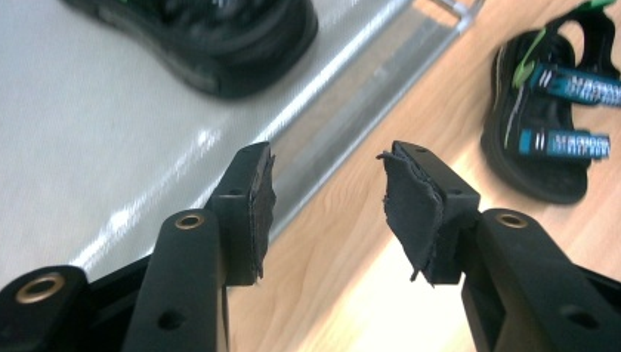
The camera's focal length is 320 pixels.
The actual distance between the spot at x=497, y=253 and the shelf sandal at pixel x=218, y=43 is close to 12 centimeters.
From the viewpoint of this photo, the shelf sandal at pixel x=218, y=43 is 13 centimeters away.
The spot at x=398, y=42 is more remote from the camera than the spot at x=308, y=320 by 7 centimeters.
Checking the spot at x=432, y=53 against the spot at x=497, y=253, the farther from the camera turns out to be the spot at x=432, y=53.
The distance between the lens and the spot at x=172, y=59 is 14 centimeters.
